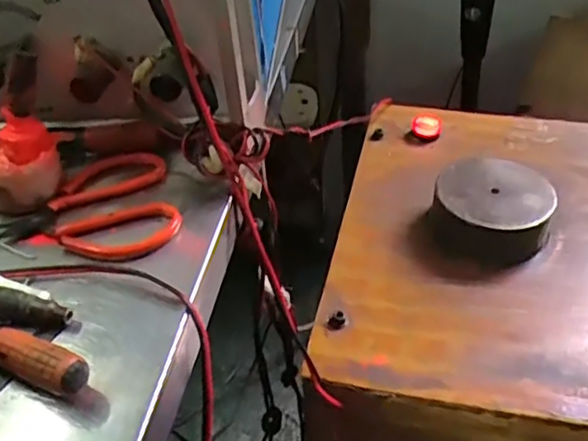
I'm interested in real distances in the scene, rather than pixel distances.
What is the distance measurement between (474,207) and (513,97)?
2.562 ft

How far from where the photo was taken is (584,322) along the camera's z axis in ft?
1.472

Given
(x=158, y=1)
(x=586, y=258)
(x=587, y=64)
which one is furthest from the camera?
(x=587, y=64)

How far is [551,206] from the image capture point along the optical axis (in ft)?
1.603

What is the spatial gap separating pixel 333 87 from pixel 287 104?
12.4 centimetres

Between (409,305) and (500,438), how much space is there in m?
0.109

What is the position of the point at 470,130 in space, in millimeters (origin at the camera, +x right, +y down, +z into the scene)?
(180, -92, 644)

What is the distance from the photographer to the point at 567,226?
0.533m

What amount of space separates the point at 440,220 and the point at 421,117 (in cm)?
15.0

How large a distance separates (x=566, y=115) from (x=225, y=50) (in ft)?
3.186

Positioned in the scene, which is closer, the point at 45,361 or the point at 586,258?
the point at 45,361

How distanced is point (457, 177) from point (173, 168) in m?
0.232

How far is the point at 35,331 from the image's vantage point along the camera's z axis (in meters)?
0.318

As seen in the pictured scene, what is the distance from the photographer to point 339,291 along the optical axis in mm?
471

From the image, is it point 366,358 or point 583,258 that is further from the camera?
point 583,258

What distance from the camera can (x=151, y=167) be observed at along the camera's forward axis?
1.377 feet

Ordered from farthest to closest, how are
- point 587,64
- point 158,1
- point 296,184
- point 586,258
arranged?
point 296,184, point 587,64, point 586,258, point 158,1

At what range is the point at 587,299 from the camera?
1.524 feet

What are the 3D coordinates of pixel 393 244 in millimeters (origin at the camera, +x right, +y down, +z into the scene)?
(81, 19, 518)

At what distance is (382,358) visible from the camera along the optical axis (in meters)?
0.433

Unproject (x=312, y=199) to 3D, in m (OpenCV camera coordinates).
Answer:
(0.041, -0.046, 1.386)

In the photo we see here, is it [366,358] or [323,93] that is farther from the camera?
[323,93]

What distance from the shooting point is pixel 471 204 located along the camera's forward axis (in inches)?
19.47
